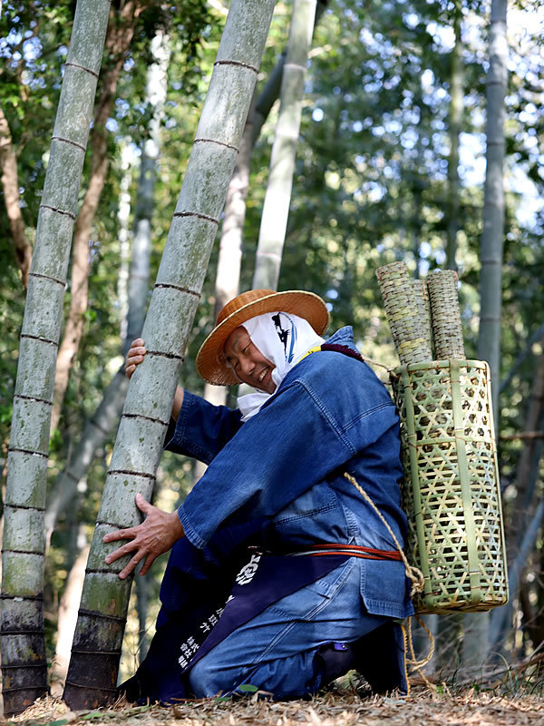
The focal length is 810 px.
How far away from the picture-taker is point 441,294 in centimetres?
334

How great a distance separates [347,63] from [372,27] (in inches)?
52.9

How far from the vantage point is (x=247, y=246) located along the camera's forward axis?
11.0 m

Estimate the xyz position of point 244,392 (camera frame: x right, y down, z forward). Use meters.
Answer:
(-0.16, 0.17, 4.63)

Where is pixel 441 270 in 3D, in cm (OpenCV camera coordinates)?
(70, -38, 338)

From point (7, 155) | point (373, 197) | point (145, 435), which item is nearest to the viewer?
point (145, 435)

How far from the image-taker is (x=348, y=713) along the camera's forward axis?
238 cm

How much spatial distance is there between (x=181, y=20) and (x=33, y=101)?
1.16 metres

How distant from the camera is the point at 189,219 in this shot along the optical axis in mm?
2938

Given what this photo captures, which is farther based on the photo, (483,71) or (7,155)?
(483,71)

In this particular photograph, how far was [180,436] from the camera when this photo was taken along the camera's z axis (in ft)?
11.3

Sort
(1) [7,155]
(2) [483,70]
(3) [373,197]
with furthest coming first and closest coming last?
(3) [373,197]
(2) [483,70]
(1) [7,155]

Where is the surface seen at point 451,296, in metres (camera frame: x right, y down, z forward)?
(0.74, -0.27, 3.35)

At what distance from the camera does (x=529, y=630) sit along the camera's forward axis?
789 cm

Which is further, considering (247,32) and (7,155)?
(7,155)

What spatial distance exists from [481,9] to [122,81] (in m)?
3.10

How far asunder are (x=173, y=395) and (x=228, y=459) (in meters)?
0.36

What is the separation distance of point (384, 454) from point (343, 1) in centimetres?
933

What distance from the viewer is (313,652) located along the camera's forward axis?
2.76m

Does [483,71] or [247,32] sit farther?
[483,71]

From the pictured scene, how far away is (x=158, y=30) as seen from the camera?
546 centimetres

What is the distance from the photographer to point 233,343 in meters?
3.41

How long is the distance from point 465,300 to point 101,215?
6434 mm
